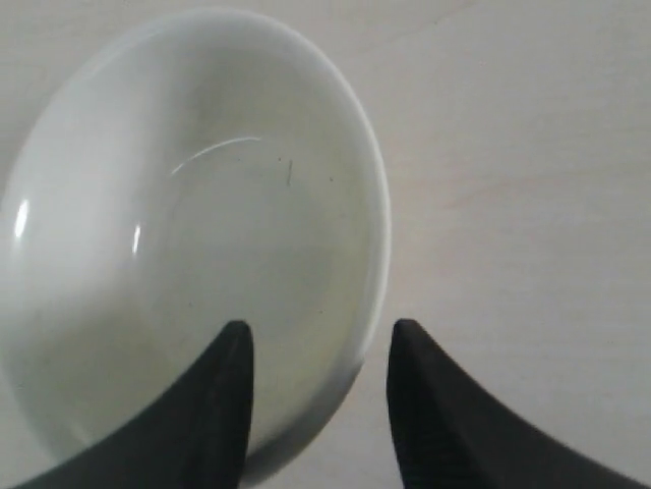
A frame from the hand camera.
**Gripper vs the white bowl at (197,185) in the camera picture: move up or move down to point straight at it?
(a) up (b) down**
(a)

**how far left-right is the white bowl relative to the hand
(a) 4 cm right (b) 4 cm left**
(b)

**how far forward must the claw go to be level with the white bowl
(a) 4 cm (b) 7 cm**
(b)

